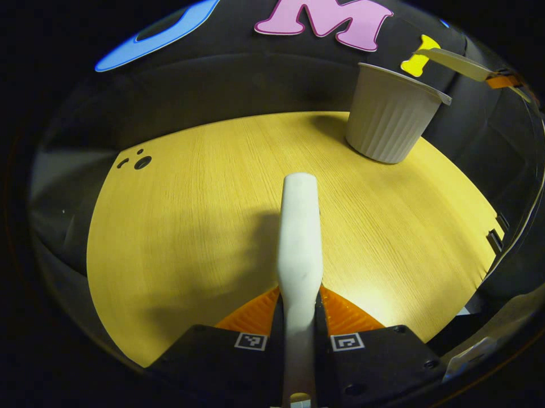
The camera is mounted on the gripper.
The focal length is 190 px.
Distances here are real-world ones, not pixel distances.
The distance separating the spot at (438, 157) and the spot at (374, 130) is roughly 0.348 metres.
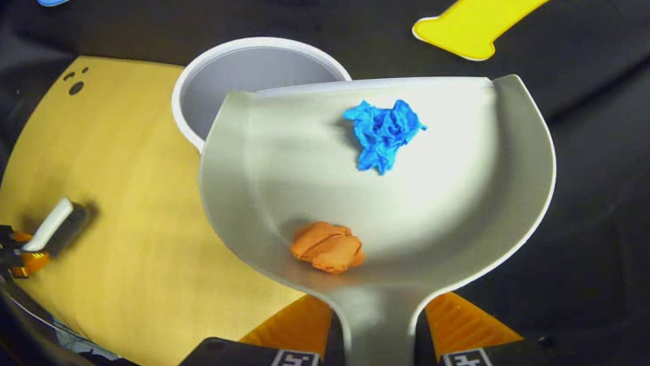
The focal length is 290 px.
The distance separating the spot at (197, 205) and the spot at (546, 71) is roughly 0.713 metres.
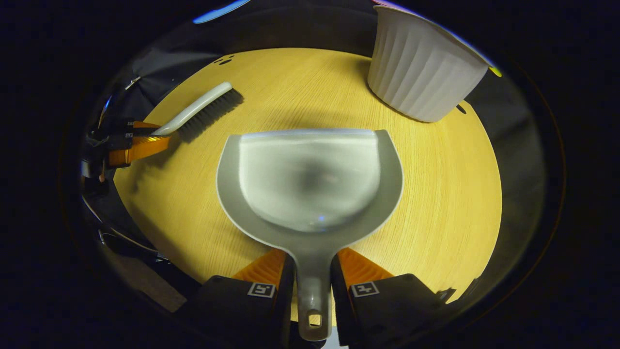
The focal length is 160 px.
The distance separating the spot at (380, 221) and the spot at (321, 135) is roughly 0.127 metres.
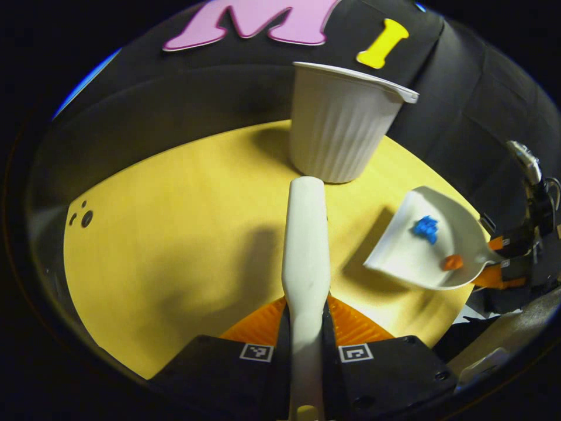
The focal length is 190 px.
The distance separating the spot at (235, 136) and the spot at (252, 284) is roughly 0.401 metres.
